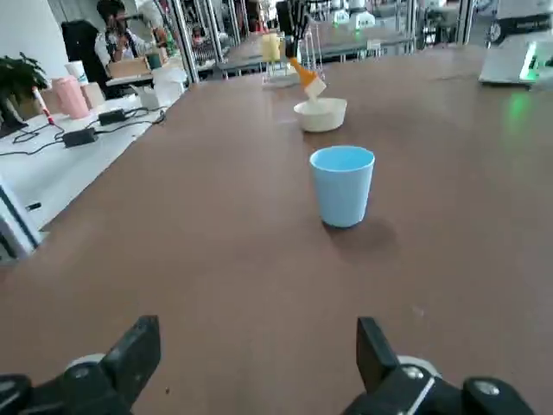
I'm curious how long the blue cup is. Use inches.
4.0 inches
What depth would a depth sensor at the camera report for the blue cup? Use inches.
14.9 inches
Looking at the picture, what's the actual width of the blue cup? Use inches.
2.5 inches
